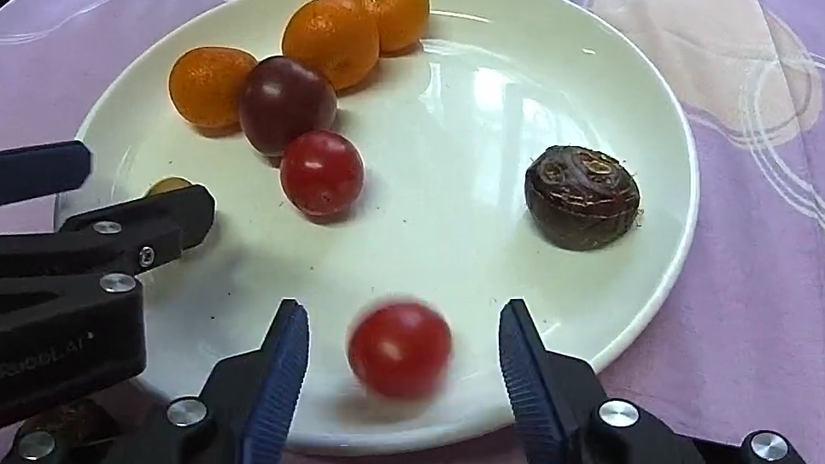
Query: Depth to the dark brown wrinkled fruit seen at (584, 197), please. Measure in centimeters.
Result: That's 16.8 cm.
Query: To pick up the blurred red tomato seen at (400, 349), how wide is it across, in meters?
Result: About 0.029 m, judging by the image.
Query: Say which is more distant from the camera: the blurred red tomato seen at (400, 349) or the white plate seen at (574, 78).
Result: the white plate
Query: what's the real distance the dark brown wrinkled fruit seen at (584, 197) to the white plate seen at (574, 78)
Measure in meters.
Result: Around 0.088 m.
